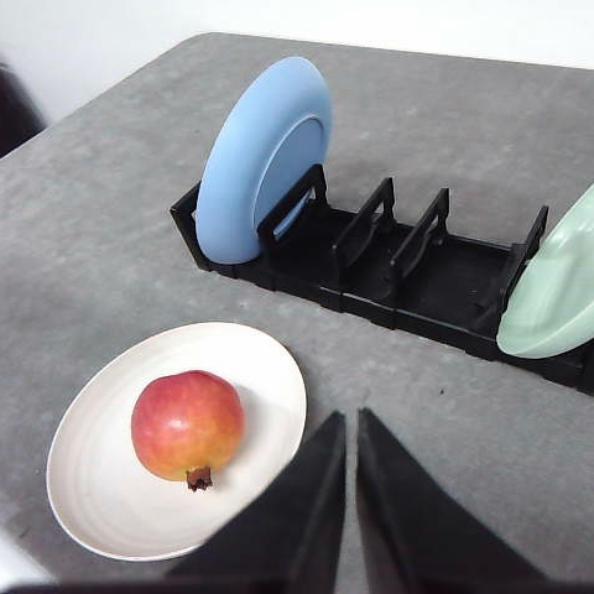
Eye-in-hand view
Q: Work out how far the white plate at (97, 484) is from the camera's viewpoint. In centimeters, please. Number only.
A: 42.2
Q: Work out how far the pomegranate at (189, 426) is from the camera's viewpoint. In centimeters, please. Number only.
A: 38.2
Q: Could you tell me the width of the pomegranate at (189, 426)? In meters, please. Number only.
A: 0.079
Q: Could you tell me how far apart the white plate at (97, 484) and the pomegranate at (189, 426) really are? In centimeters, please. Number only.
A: 10.4
